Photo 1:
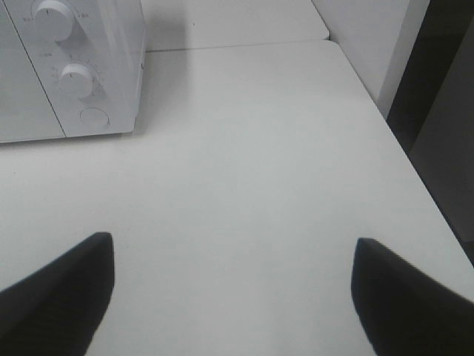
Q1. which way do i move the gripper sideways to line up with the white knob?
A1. Left.

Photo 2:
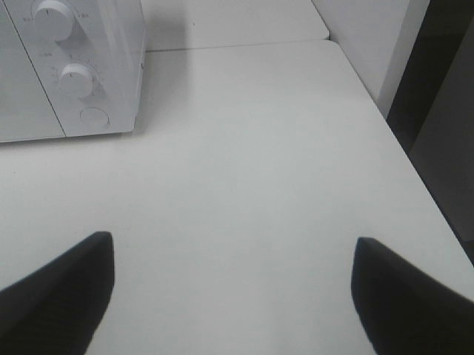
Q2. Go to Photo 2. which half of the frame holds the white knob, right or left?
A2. Left.

